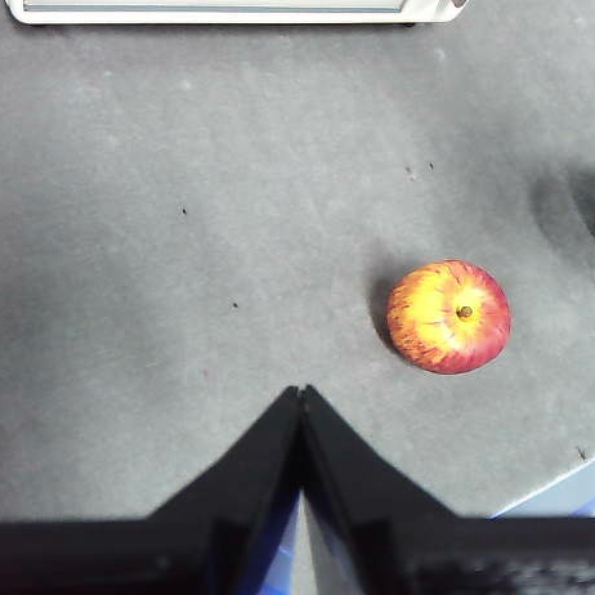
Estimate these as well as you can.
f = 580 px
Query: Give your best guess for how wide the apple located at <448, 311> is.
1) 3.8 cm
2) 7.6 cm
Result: 2
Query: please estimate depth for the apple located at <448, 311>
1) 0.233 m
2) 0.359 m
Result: 2
